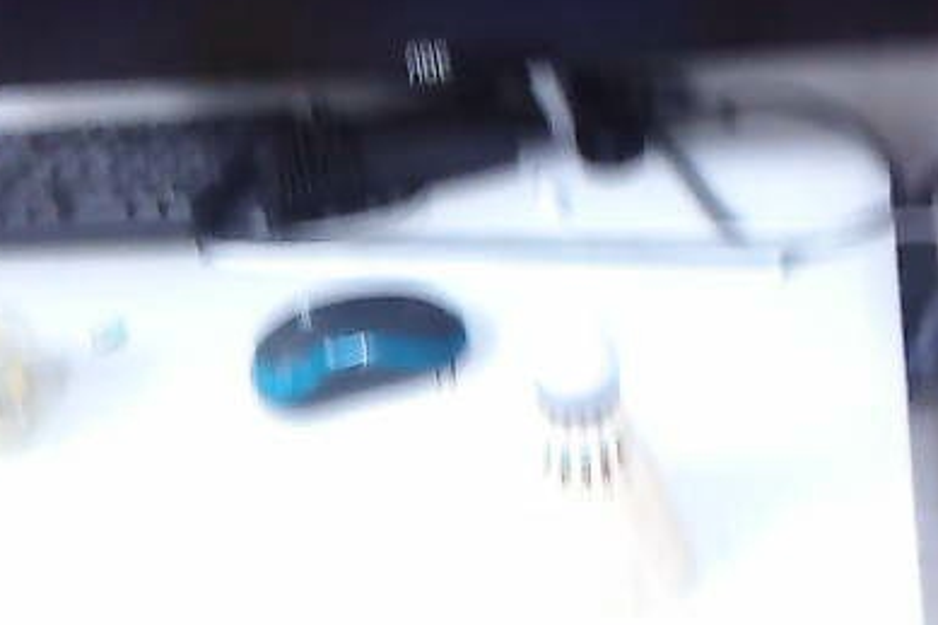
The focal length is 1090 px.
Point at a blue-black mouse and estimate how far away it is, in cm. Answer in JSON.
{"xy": [338, 348], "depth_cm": 46.3}
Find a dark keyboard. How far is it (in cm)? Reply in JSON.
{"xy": [102, 184], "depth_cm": 63.1}
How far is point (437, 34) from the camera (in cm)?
52.9
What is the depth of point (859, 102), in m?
0.612
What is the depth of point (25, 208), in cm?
62.4
